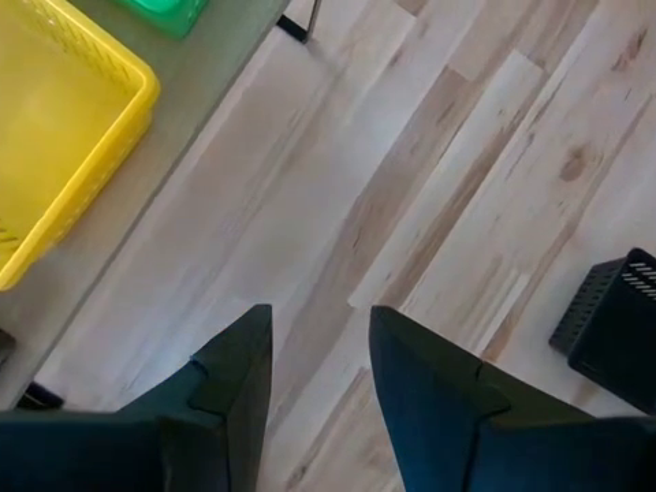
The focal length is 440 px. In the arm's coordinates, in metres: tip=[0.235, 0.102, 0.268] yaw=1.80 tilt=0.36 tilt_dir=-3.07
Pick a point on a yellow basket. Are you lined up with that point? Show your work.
Yellow basket: at (2, 94)
Where the gripper would land: (283, 274)
Gap right in the image ~ -0.159 m
Gap up in the image ~ 0.105 m
Image right, in the arm's axes = (cos(yaw), sin(yaw)) = (cos(1.80), sin(1.80)) = (-0.227, 0.974)
Image up, in the arm's axes = (-sin(yaw), cos(yaw)) = (-0.974, -0.227)
Move = gap right * image right + gap up * image up = -0.159 * (-0.227, 0.974) + 0.105 * (-0.974, -0.227) = (-0.066, -0.179) m
Goal = tip + move = (0.235, 0.102) + (-0.066, -0.179) = (0.169, -0.077) m
Length of the move = sqrt((-0.066)**2 + (-0.179)**2) = 0.191 m
Lined up (within 0.02 m)? 0.191 >= 0.02, so no
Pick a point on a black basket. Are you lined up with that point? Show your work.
Black basket: at (638, 330)
Where the gripper would land: (283, 274)
Gap right in the image ~ 0.337 m
Gap up in the image ~ -0.055 m
Image right, in the arm's axes = (cos(yaw), sin(yaw)) = (cos(1.80), sin(1.80)) = (-0.227, 0.974)
Image up, in the arm's axes = (-sin(yaw), cos(yaw)) = (-0.974, -0.227)
Move = gap right * image right + gap up * image up = 0.337 * (-0.227, 0.974) + (-0.055) * (-0.974, -0.227) = (-0.023, 0.341) m
Goal = tip + move = (0.235, 0.102) + (-0.023, 0.341) = (0.212, 0.443) m
Length of the move = sqrt((-0.023)**2 + 0.341**2) = 0.342 m
Lined up (within 0.02 m)? 0.342 >= 0.02, so no
